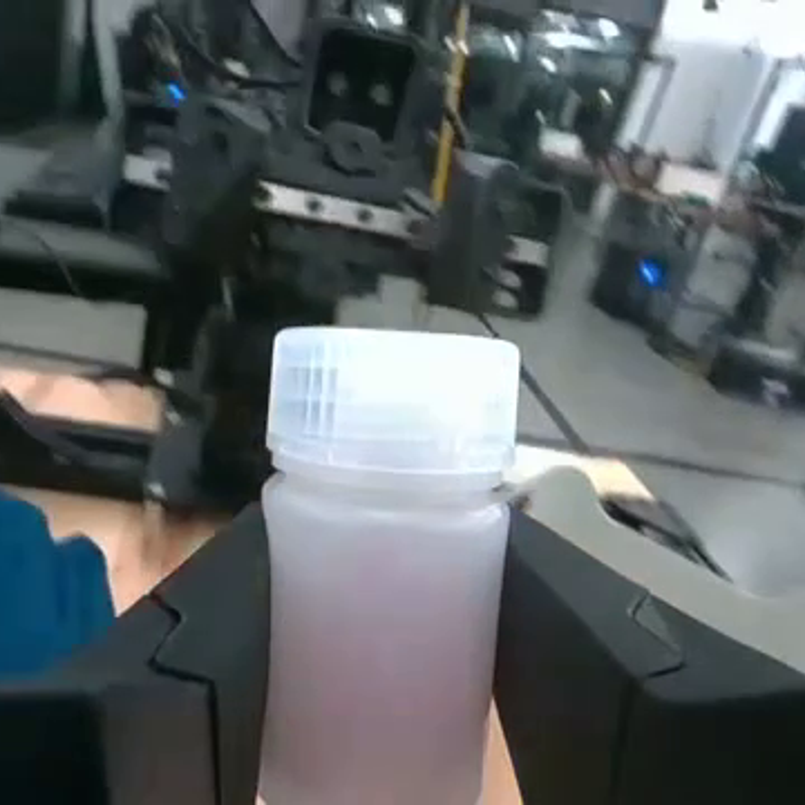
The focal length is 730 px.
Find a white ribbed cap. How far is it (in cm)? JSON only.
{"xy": [394, 401], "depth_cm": 8.5}
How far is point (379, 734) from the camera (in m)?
0.089
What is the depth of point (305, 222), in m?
0.300
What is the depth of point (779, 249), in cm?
394.1
